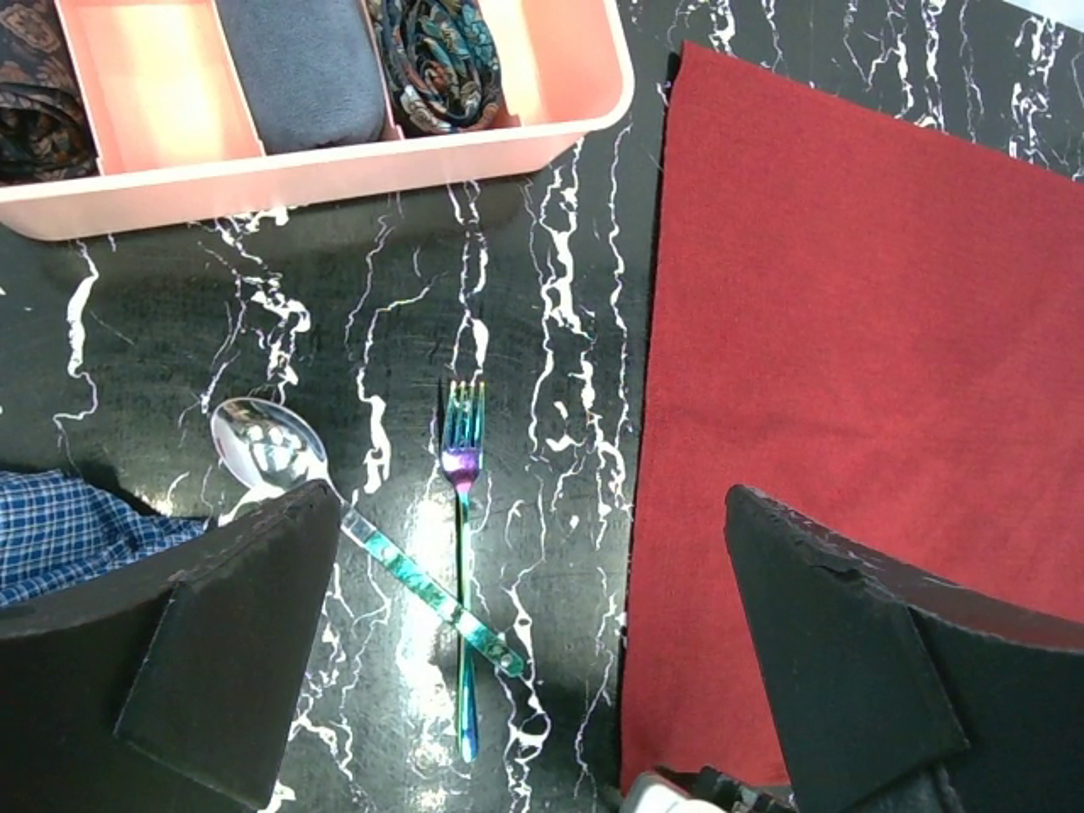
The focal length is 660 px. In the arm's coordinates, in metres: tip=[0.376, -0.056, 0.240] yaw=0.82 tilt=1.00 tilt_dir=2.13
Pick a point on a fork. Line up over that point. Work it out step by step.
Fork: pixel (461, 561)
Going straight down, the gripper lands at: (383, 477)
Error right in the picture ≈ 0.045 m
Error up in the picture ≈ -0.047 m
Picture right, in the arm's axes = (cos(yaw), sin(yaw)) = (cos(0.82), sin(0.82)) = (0.682, 0.731)
Picture up, in the arm's axes = (-sin(yaw), cos(yaw)) = (-0.731, 0.682)
Move = error right × picture right + error up × picture up = 0.045 × (0.682, 0.731) + (-0.047) × (-0.731, 0.682) = (0.065, 0.001) m
Goal = tip + move = (0.376, -0.056) + (0.065, 0.001) = (0.441, -0.055) m
Distance to move = √(0.065² + 0.001²) = 0.065 m
Lined up already (within 0.02 m)? 0.065 ≥ 0.02, so no
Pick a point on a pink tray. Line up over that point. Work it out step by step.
Pink tray: pixel (339, 170)
Going straight down, the gripper lands at: (383, 477)
Error right in the picture ≈ -0.035 m
Error up in the picture ≈ 0.140 m
Picture right, in the arm's axes = (cos(yaw), sin(yaw)) = (cos(0.82), sin(0.82)) = (0.682, 0.731)
Picture up, in the arm's axes = (-sin(yaw), cos(yaw)) = (-0.731, 0.682)
Move = error right × picture right + error up × picture up = -0.035 × (0.682, 0.731) + 0.140 × (-0.731, 0.682) = (-0.126, 0.070) m
Goal = tip + move = (0.376, -0.056) + (-0.126, 0.070) = (0.250, 0.014) m
Distance to move = √((-0.126)² + 0.070²) = 0.144 m
Lined up already (within 0.02 m)? 0.144 ≥ 0.02, so no
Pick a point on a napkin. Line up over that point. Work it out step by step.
Napkin: pixel (847, 339)
Going straight down, the gripper lands at: (383, 477)
Error right in the picture ≈ 0.327 m
Error up in the picture ≈ 0.103 m
Picture right, in the arm's axes = (cos(yaw), sin(yaw)) = (cos(0.82), sin(0.82)) = (0.682, 0.731)
Picture up, in the arm's axes = (-sin(yaw), cos(yaw)) = (-0.731, 0.682)
Move = error right × picture right + error up × picture up = 0.327 × (0.682, 0.731) + 0.103 × (-0.731, 0.682) = (0.148, 0.309) m
Goal = tip + move = (0.376, -0.056) + (0.148, 0.309) = (0.524, 0.253) m
Distance to move = √(0.148² + 0.309²) = 0.343 m
Lined up already (within 0.02 m)? 0.343 ≥ 0.02, so no
